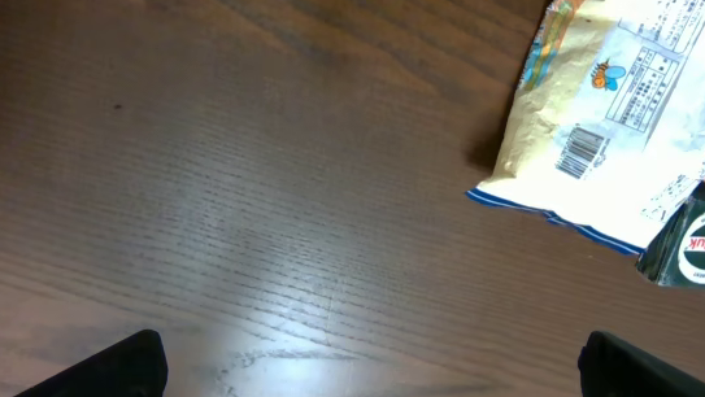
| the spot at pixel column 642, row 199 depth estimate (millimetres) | 218 |
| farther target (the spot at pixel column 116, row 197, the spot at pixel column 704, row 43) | spot at pixel column 116, row 197 |
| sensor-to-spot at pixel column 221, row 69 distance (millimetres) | 232 |
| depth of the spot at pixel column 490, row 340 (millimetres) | 292 |
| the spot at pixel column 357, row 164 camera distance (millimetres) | 251 |
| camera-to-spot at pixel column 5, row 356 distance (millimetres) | 273 |
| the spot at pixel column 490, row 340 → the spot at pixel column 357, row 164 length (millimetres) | 159 |
